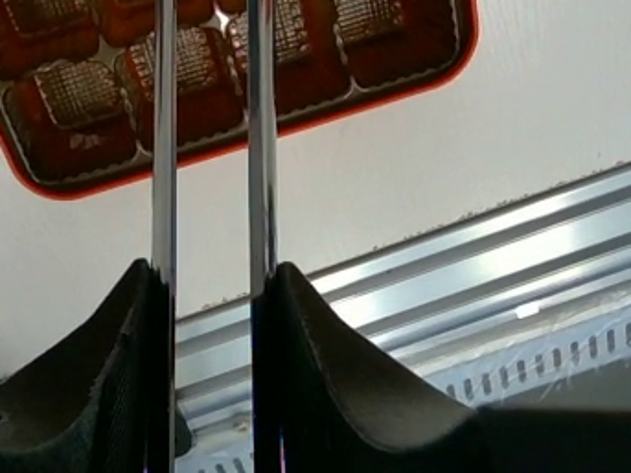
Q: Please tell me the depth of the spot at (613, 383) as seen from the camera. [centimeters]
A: 47 cm
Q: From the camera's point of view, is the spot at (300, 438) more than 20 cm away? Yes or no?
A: no
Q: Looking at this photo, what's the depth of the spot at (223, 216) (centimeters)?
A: 35 cm
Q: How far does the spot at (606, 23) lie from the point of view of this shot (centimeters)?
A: 35 cm
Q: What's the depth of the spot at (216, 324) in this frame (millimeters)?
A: 383 mm
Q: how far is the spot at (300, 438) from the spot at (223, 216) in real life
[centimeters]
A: 27 cm
